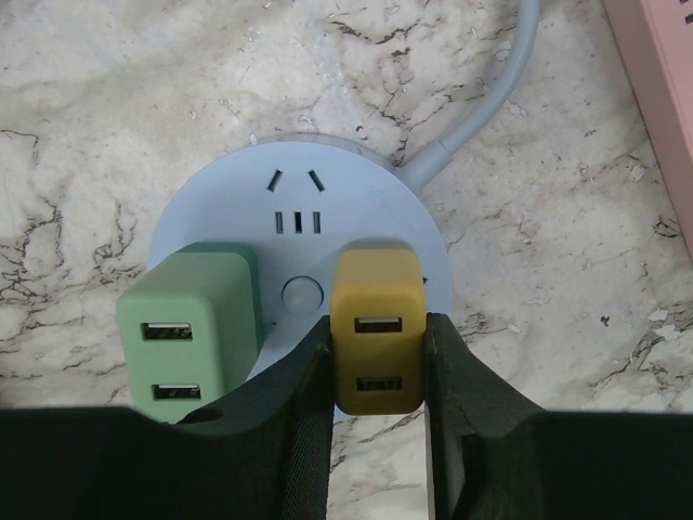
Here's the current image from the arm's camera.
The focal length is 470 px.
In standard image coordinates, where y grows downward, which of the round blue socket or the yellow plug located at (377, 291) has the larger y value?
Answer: the yellow plug
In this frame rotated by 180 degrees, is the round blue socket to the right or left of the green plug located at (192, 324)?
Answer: left
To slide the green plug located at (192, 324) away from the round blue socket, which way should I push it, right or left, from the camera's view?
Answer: left
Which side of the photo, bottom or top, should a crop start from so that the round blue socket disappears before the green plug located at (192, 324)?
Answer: top
